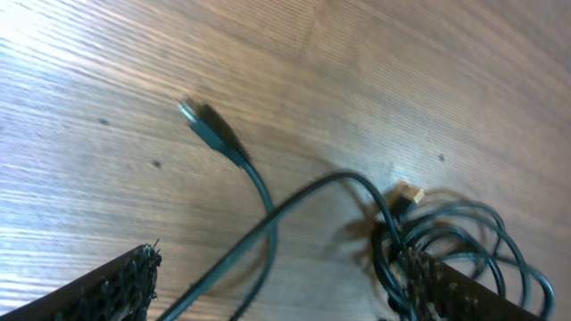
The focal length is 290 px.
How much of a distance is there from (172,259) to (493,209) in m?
0.302

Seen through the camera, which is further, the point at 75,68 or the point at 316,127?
the point at 316,127

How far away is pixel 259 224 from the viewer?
0.204 metres

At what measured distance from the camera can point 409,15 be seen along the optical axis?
204 millimetres

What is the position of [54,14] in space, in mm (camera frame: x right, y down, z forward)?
(-112, -71, 139)

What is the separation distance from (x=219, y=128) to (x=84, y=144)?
73 millimetres

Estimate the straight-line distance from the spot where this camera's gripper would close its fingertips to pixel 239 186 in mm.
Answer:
103

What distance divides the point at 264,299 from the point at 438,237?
0.168m

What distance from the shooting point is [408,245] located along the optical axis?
0.248 meters

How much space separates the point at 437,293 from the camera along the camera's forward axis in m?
0.080

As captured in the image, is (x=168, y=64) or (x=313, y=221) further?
(x=313, y=221)

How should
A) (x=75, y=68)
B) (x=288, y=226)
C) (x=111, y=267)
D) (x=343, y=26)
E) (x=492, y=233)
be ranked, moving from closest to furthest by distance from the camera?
(x=111, y=267), (x=75, y=68), (x=343, y=26), (x=288, y=226), (x=492, y=233)

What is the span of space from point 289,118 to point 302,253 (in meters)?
0.105

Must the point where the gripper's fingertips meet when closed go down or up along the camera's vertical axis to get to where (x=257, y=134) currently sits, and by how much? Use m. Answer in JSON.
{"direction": "up", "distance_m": 0.051}

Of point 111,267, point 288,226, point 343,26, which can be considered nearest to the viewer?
point 111,267

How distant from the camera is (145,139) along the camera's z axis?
166 mm

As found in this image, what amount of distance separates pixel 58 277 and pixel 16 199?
0.171ft

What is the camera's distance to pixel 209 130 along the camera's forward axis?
17.6 centimetres

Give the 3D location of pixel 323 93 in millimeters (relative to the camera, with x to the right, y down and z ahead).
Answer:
(25, -46, 196)

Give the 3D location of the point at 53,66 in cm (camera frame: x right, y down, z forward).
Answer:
(-11.6, -4.8, 14.4)

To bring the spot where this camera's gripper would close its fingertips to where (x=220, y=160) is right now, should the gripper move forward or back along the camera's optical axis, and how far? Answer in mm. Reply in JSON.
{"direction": "forward", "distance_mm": 88}

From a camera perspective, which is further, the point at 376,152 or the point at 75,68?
the point at 376,152

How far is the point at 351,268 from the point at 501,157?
0.181m

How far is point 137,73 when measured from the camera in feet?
0.514

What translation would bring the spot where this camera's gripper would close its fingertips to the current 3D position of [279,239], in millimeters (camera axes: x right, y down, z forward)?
(-4, 24, 118)

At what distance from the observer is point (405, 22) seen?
204 millimetres

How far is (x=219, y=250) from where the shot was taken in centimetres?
19.9
